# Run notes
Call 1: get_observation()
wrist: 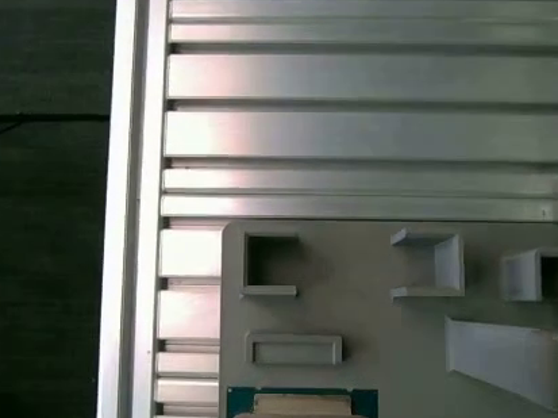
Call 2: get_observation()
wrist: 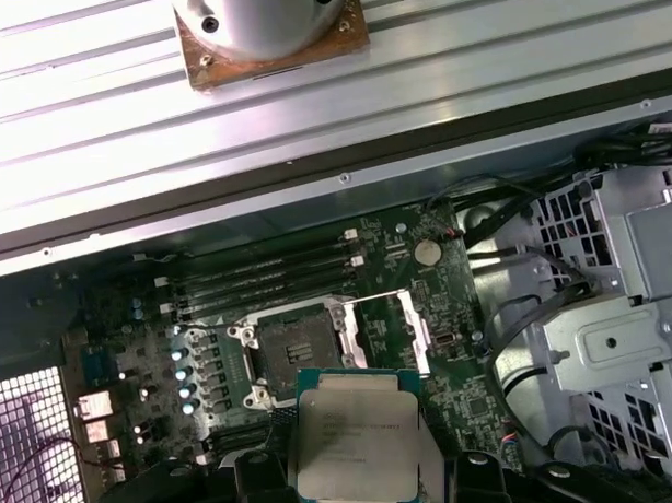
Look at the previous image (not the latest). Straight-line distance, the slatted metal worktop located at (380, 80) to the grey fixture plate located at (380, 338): 17.0 centimeters.
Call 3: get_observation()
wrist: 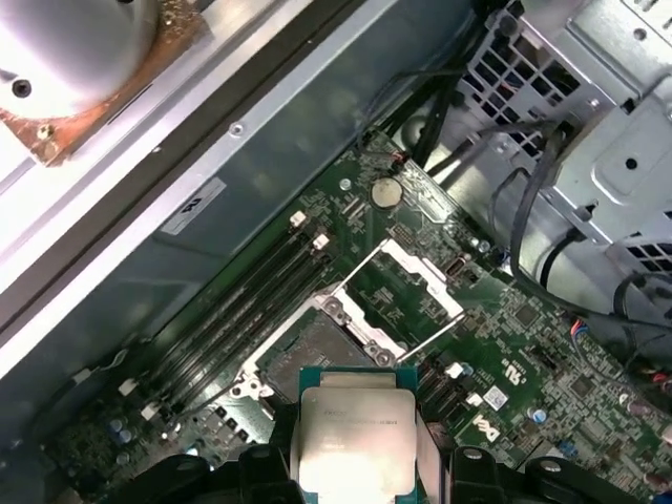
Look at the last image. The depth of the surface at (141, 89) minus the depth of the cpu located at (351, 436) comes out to 15.3 centimeters.
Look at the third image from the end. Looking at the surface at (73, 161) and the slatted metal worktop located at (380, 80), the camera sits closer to the slatted metal worktop located at (380, 80).
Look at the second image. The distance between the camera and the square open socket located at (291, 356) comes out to 33.2 centimeters.
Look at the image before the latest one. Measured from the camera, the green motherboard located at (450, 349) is 33.2 centimeters away.
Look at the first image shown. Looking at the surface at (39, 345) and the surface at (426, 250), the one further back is the surface at (39, 345).
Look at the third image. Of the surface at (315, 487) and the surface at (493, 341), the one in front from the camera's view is the surface at (315, 487).
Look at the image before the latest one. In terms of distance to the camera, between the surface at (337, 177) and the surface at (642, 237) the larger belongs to the surface at (642, 237).
